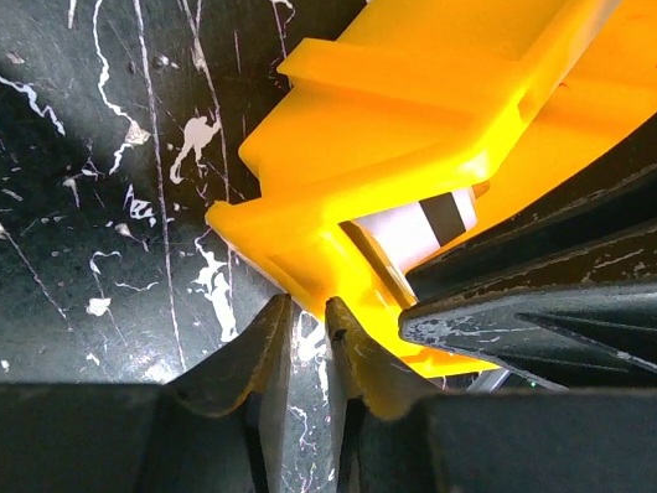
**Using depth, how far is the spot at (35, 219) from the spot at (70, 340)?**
1.5 inches.

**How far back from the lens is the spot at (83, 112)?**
4.4 inches.

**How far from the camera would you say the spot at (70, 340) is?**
5.2 inches.

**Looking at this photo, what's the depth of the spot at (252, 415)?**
2.4 inches.

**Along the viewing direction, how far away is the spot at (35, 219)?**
4.5 inches.

